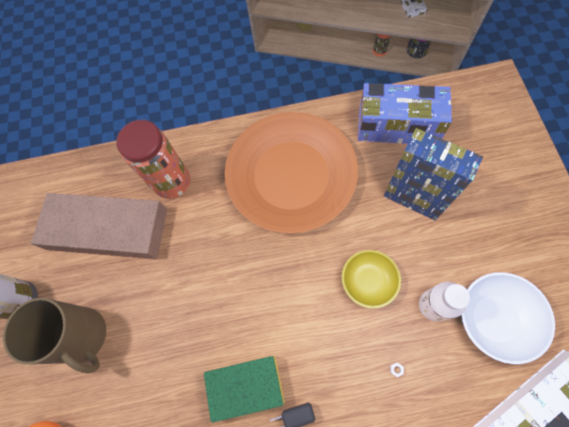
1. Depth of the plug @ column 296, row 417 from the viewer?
54.1 cm
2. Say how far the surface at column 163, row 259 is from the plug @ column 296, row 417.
31.0 cm
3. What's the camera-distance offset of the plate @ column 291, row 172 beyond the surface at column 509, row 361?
14.7 cm
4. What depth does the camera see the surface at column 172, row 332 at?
60.9 cm
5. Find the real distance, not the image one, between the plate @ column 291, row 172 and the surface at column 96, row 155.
35.3 cm
